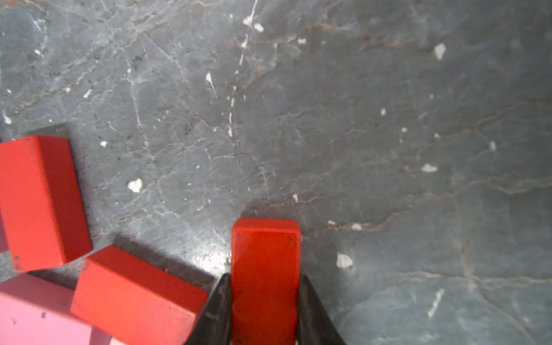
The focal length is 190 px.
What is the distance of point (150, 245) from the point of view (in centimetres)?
10.5

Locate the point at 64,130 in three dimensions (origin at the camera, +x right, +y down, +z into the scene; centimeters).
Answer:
(-11.0, -2.2, 10.5)

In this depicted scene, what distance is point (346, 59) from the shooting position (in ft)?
0.290

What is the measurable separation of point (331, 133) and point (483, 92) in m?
0.065

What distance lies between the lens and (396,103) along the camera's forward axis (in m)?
0.087

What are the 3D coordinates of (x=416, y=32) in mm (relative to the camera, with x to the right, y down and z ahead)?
(66, -58, 85)

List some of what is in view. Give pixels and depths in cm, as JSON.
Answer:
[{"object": "red block", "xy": [264, 254], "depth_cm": 8.2}]

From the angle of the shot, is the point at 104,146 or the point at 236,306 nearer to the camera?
the point at 236,306

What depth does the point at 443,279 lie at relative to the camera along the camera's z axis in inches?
3.53

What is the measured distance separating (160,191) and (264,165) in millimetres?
56

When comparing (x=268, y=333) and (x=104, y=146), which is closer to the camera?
(x=268, y=333)

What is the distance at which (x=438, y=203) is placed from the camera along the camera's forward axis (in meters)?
0.088

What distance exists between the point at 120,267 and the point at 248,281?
0.214ft

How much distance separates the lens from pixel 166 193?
0.334 feet

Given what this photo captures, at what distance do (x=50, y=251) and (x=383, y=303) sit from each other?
16.4 cm

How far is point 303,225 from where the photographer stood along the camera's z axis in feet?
0.313

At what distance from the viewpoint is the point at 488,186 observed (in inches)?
3.36
